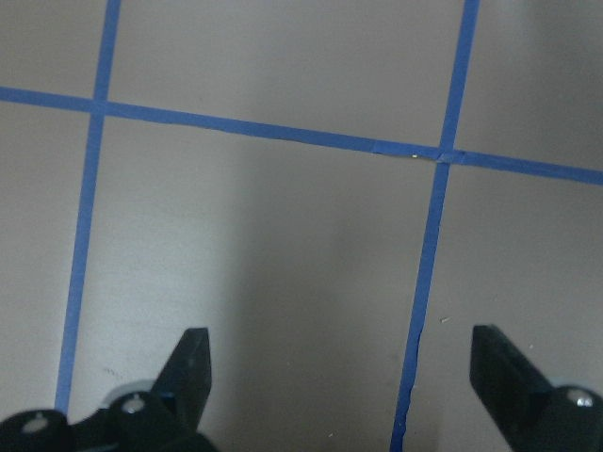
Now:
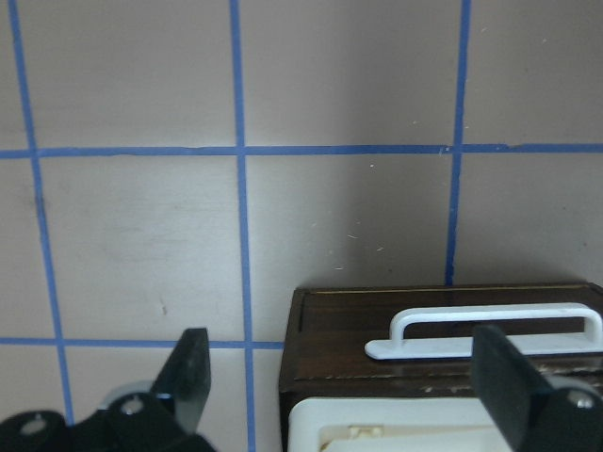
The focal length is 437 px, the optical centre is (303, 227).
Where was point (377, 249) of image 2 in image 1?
out of view
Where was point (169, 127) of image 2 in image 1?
out of view
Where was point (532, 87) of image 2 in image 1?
hidden
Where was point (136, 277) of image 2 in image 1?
out of view
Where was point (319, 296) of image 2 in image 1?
out of view
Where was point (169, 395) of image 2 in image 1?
on the gripper
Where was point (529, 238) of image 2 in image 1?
out of view
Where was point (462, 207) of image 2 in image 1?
out of view
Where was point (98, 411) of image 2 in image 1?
on the gripper
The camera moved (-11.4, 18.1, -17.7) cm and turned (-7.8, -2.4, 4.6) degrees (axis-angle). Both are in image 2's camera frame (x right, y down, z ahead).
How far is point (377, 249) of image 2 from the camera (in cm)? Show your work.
In image 1: out of view, so can't triangulate
Estimated depth ≈ 51.3 cm
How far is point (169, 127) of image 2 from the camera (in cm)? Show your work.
In image 1: out of view, so can't triangulate
Estimated depth ≈ 50.0 cm
